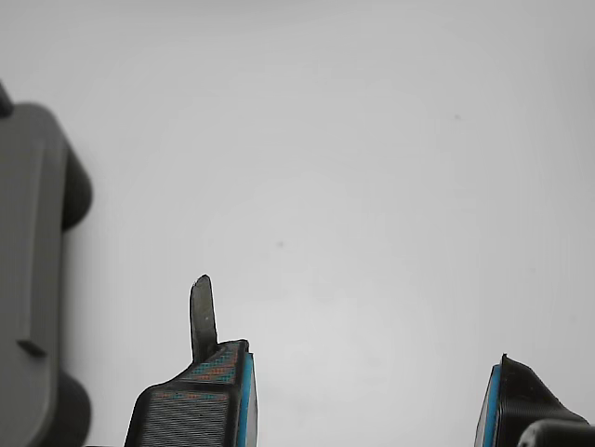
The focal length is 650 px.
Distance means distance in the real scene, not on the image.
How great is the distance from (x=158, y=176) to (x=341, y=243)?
10.1 cm

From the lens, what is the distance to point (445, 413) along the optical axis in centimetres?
26.9

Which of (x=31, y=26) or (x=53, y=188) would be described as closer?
(x=53, y=188)

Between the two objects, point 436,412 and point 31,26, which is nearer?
point 436,412

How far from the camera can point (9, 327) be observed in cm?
23.3

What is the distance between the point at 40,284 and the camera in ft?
0.77

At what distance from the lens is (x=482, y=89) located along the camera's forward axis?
13.49 inches

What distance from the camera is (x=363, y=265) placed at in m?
0.30

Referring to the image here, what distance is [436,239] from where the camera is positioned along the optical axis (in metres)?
0.30

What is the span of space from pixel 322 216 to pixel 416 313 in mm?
66

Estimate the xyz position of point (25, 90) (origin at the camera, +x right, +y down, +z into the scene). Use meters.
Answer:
(-0.176, -0.092, 0.351)

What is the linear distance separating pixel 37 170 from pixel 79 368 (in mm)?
95

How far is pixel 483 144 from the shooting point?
1.074 ft

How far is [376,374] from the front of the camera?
0.911 ft

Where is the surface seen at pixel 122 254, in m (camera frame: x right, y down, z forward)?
(-0.091, 0.008, 0.304)

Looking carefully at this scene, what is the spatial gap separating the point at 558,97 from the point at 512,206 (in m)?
0.08

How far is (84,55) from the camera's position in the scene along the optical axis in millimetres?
361

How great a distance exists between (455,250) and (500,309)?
3.7cm

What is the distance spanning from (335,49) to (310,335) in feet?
0.55

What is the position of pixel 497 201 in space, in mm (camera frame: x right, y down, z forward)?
(96, -19, 313)
